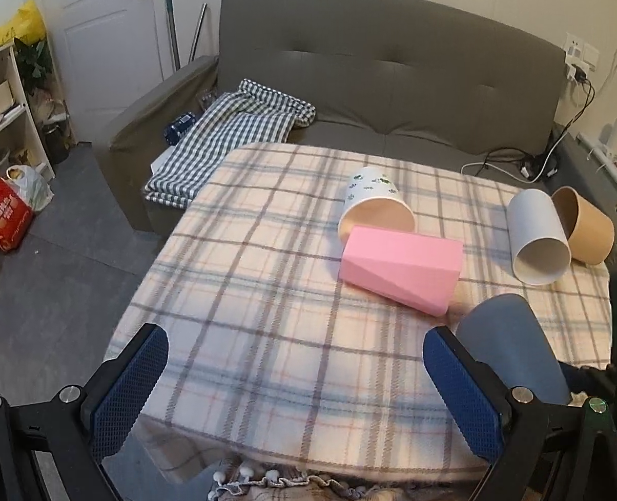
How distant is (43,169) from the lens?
46.42 inches

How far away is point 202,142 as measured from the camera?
0.753 meters

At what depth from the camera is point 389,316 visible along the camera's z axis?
10.31 inches

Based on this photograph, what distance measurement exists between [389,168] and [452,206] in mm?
102

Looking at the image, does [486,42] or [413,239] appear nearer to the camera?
[413,239]

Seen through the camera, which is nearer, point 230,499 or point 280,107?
point 230,499

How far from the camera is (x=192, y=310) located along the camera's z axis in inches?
10.01

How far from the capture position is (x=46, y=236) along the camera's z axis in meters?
0.971

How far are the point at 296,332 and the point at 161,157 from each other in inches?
28.79

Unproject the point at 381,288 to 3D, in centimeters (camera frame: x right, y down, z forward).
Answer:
(6.0, 3.1, 25.3)

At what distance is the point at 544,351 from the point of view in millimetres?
154

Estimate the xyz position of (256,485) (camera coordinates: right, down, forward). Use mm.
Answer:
(-36, 176, 185)

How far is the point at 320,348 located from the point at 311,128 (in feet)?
2.597

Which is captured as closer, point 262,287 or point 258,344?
point 258,344

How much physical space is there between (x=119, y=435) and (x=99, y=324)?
2.974ft

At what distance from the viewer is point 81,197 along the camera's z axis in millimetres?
1143

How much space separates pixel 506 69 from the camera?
69.7cm

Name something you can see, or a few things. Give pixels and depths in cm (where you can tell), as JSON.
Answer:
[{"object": "grey sofa", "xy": [387, 67], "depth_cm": 80.2}, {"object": "checked cloth", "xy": [229, 133], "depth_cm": 75.9}, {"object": "pink faceted cup", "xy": [401, 261], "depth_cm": 23.6}, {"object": "plain white cup", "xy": [536, 236], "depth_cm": 25.5}, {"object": "brown paper cup", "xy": [583, 225]}]
